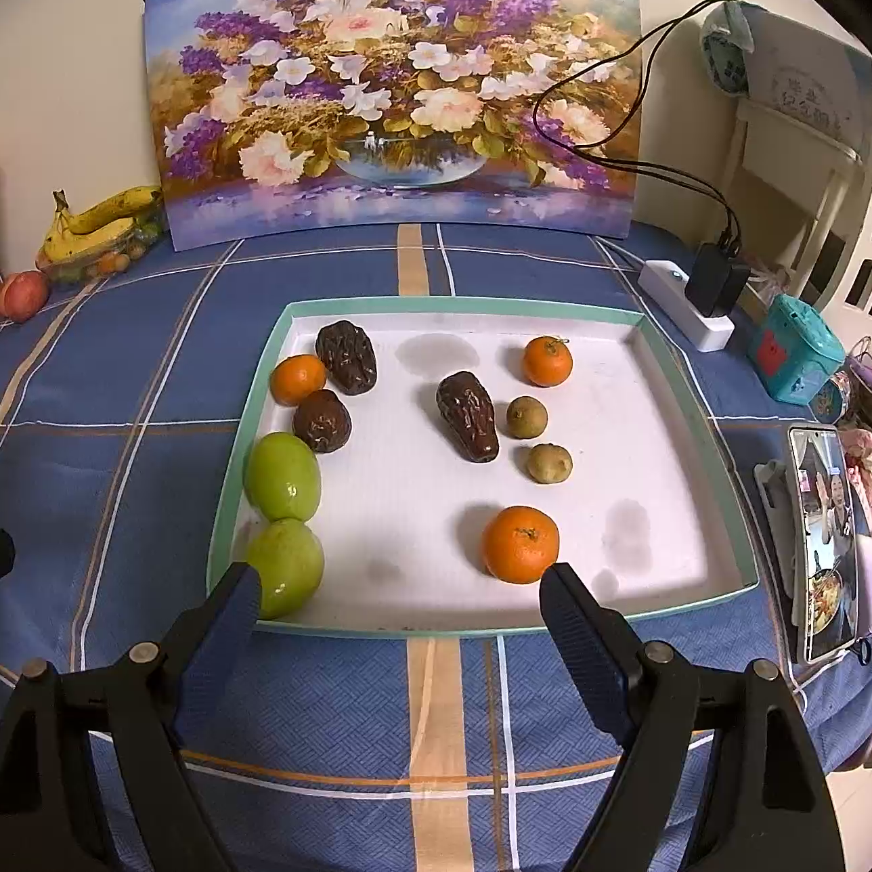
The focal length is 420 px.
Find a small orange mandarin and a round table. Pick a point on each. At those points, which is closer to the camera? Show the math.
Small orange mandarin: pixel (298, 380), depth ≈ 25.0 cm
Round table: pixel (331, 703), depth ≈ 16.8 cm
Comparison: 16.8 < 25.0
Closer to the camera: round table
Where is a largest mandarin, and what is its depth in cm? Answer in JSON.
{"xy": [519, 543], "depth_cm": 18.0}
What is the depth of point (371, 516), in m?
0.22
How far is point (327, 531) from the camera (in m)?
0.22
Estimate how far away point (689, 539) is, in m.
0.20
